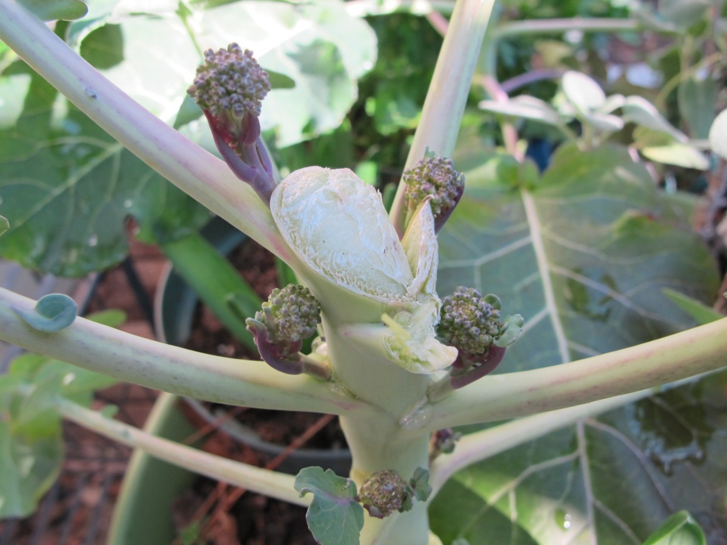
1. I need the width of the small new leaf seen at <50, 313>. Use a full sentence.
In reality, the small new leaf seen at <50, 313> is 1.1 cm wide.
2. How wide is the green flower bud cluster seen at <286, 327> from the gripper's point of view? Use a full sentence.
The width of the green flower bud cluster seen at <286, 327> is 2.2 cm.
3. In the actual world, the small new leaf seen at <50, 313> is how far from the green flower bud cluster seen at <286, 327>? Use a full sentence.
The Euclidean distance from the small new leaf seen at <50, 313> to the green flower bud cluster seen at <286, 327> measures 6.9 cm.
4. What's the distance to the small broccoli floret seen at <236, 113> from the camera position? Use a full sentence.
The camera sees the small broccoli floret seen at <236, 113> at a depth of 23.0 cm.
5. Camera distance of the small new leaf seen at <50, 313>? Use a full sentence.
From the lens, the small new leaf seen at <50, 313> is about 22.1 cm away.
